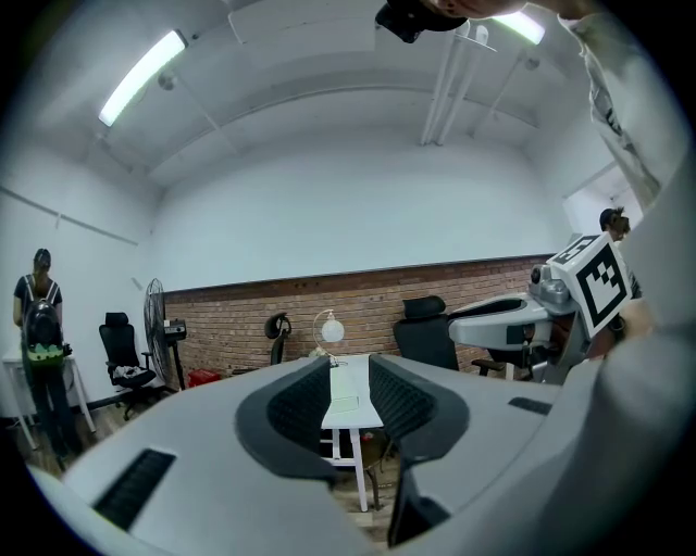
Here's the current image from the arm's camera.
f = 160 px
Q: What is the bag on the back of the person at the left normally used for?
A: A backpack is normally used for carrying belongings on your back.
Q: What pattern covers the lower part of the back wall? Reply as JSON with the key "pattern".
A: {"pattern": "brick"}
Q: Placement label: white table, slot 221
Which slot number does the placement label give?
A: The label gives slot 221.
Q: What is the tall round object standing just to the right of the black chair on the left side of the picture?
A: It is a large standing fan.
Q: What is the distance between the camera and the point at <346, 406>? (in m) Leave out the unit.
A: 0.54
